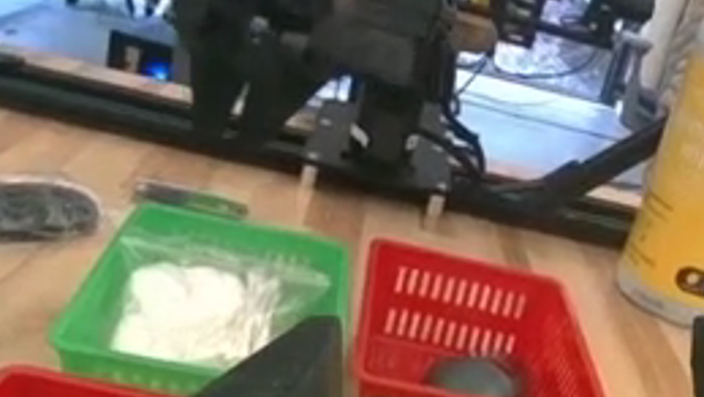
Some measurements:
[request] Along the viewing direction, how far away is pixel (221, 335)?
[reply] 38.2 cm
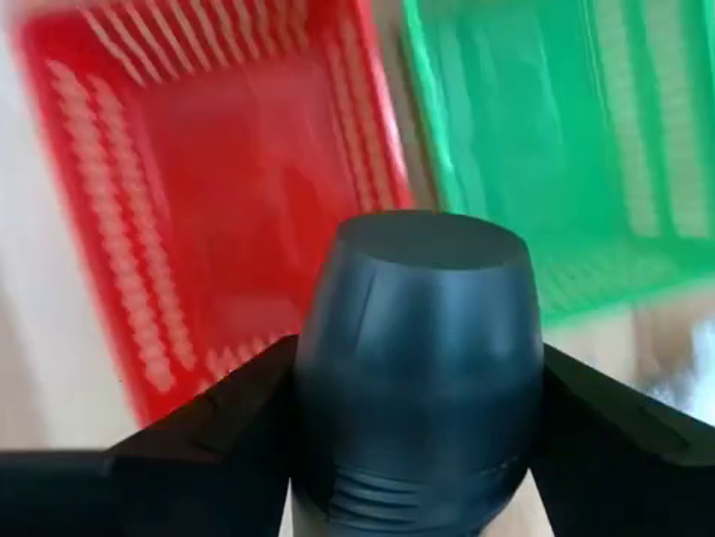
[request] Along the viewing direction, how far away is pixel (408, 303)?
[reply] 7.1 cm
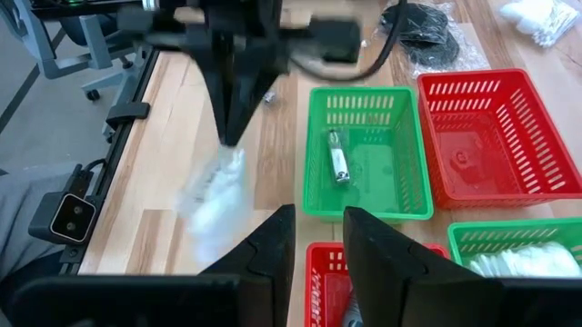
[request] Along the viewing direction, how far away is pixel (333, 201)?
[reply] 32.4 cm
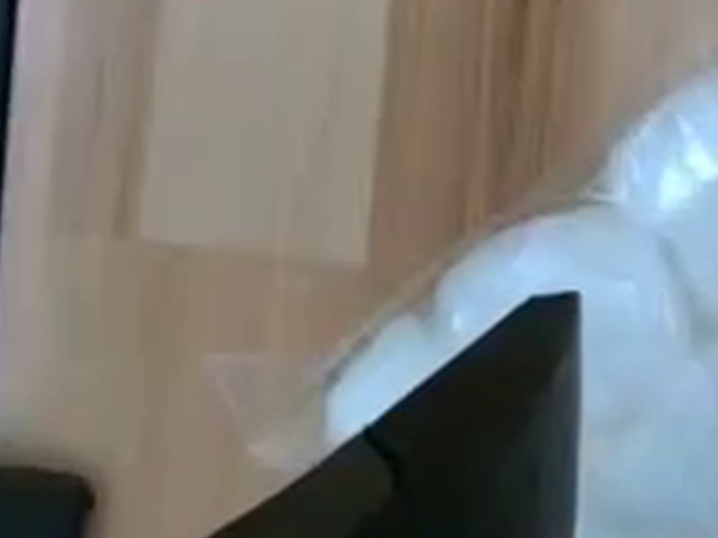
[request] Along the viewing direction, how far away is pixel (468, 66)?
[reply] 14.9 cm
